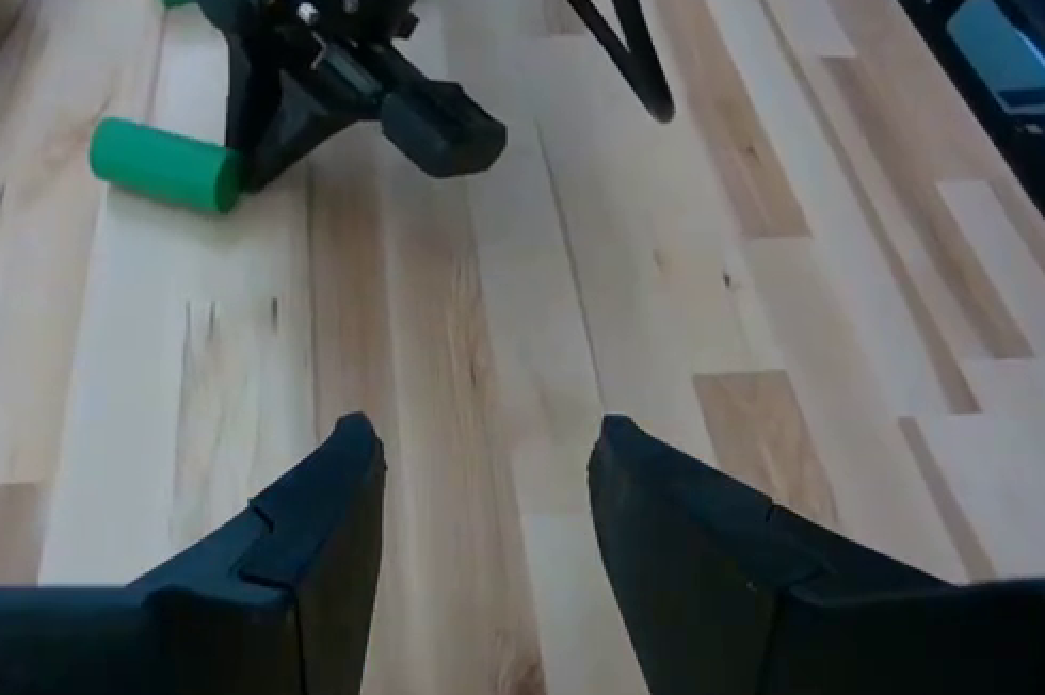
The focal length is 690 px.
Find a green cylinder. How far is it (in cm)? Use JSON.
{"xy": [169, 167], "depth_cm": 30.7}
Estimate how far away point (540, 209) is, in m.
0.344
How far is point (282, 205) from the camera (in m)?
0.331
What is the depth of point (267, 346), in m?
0.293
